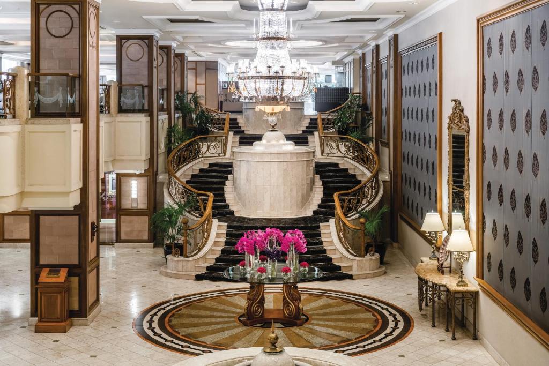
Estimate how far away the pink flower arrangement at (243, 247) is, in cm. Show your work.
Opposite edges: (235, 246), (255, 246)
Physical span ≈ 28.5 cm
Apparent span = 255 - 235 = 20 px
Focal length ≈ 670 px
Distance from the camera = focal length × physical span / apparent span = 670 × 28.5 / 20 = 954.8 cm
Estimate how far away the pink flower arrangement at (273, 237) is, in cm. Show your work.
Opposite edges: (263, 234), (283, 237)
Physical span ≈ 27.7 cm
Apparent span = √((283 - 263)² + (237 - 234)²) = 20 px
Distance from the camera = focal length × physical span / apparent span = 670 × 27.7 / 20 = 928.0 cm
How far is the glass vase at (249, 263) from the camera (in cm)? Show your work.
Opposite edges: (247, 252), (247, 277)
Physical span ≈ 36.2 cm
Apparent span = 277 - 252 = 25 px
Distance from the camera = focal length × physical span / apparent span = 670 × 36.2 / 25 = 970.2 cm
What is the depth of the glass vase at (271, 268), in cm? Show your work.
Opposite edges: (271, 260), (271, 278)
Physical span ≈ 25.3 cm
Apparent span = 278 - 260 = 18 px
Distance from the camera = focal length × physical span / apparent span = 670 × 25.3 / 18 = 941.7 cm
